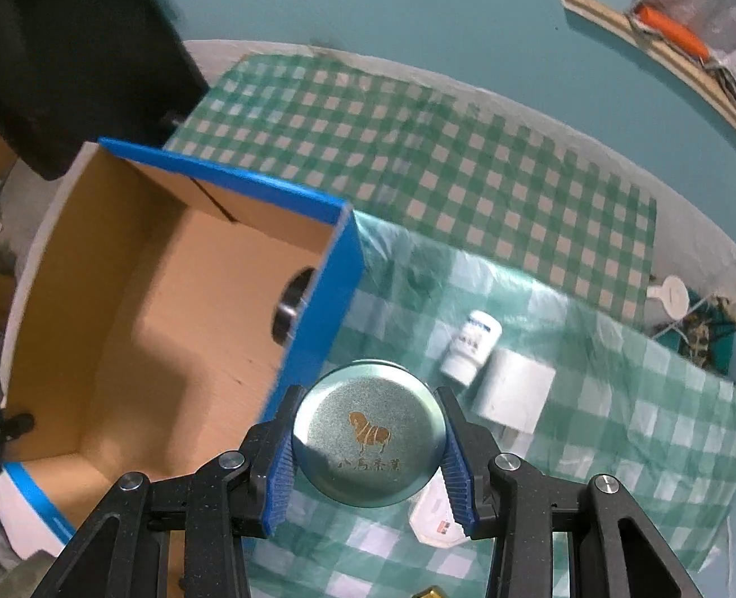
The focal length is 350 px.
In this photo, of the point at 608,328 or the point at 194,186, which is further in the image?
the point at 608,328

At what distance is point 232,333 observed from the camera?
263 millimetres

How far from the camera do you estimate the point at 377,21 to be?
0.546 m

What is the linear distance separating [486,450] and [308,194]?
13.5 cm

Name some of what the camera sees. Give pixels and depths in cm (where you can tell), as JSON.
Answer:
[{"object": "white cylinder", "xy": [514, 392], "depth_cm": 21.6}, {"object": "box", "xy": [338, 276]}, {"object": "round green tin", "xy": [368, 433], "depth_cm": 8.5}]

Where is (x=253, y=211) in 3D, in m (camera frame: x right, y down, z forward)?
(-0.077, -0.060, 0.221)

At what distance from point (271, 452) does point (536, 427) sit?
0.751 feet

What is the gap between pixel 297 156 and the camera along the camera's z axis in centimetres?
68.2

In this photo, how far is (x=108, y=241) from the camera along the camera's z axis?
0.789 ft

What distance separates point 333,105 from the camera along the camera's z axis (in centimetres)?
70.0

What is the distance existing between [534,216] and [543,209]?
0.095 ft

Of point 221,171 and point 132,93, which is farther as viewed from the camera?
point 132,93

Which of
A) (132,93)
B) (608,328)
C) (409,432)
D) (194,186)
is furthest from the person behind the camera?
(132,93)

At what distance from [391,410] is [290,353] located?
78 mm

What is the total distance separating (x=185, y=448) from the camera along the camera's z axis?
246mm

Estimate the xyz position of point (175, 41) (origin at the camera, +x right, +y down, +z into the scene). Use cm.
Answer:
(-59.5, -80.5, 72.5)

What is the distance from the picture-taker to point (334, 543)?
225 mm

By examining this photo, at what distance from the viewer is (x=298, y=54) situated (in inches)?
28.19
